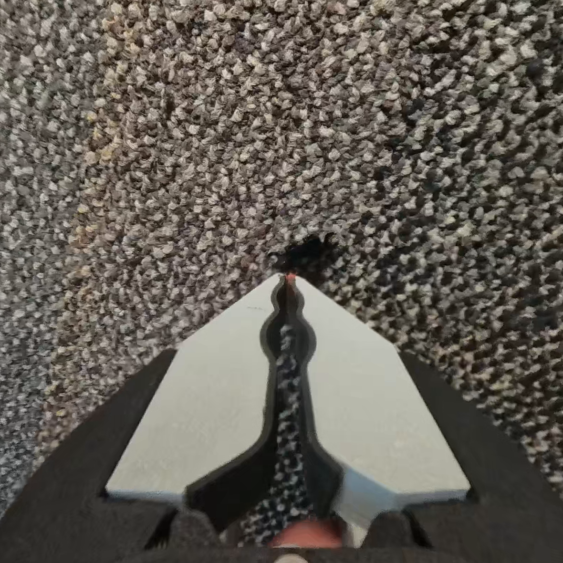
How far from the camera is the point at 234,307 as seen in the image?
11.4 centimetres

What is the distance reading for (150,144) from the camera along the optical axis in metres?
0.16

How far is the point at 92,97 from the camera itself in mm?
156

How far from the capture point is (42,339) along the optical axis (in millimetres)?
189

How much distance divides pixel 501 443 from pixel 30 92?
7.70 inches

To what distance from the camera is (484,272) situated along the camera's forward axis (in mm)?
151

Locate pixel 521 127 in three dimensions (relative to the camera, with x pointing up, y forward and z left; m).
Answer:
(0.052, 0.137, -0.083)

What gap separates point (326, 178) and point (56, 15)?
0.11m

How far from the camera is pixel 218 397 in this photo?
8.0cm

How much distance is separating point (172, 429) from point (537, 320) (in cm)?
14.8

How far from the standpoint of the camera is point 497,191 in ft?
0.47

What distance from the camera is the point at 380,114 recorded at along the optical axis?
143mm

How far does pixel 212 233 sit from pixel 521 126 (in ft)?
0.39

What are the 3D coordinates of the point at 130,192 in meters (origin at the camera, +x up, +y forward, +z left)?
(0.035, 0.164, 0.063)

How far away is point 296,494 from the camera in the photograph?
0.19 metres

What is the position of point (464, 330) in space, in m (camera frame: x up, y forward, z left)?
(-0.022, 0.158, -0.076)

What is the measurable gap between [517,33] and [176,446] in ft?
0.52
